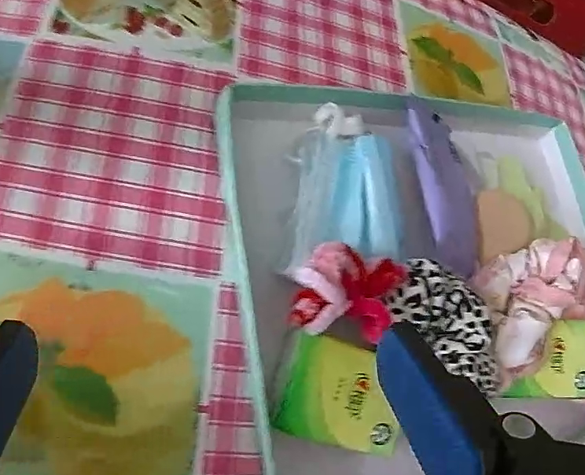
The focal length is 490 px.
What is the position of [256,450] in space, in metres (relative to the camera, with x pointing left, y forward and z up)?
(0.014, 0.214, -0.101)

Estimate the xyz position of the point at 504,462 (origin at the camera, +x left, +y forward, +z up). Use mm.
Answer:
(-40, 75, -41)

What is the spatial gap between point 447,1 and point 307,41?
7.03 inches

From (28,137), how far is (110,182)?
5.1cm

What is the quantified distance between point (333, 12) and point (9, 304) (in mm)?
287

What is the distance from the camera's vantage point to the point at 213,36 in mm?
277

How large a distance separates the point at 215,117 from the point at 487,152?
0.671ft

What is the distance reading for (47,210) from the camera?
209mm

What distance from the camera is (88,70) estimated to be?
0.239m

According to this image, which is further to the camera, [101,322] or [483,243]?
[483,243]

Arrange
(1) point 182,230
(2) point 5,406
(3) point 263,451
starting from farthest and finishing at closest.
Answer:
(1) point 182,230 > (3) point 263,451 > (2) point 5,406

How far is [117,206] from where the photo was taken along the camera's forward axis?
0.223 meters

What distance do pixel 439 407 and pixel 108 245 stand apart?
0.571 ft

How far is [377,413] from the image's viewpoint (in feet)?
0.695

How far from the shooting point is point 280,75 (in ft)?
0.938

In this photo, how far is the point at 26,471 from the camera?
0.171 m

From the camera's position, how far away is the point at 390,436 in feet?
0.693

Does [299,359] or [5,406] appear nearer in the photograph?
[5,406]

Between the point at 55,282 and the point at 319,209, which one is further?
the point at 319,209

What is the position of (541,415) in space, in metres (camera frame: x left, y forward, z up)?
(-0.175, 0.285, -0.122)

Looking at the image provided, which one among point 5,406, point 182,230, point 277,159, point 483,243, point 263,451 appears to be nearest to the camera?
point 5,406

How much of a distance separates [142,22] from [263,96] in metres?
0.094

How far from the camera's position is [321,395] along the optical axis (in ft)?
0.672
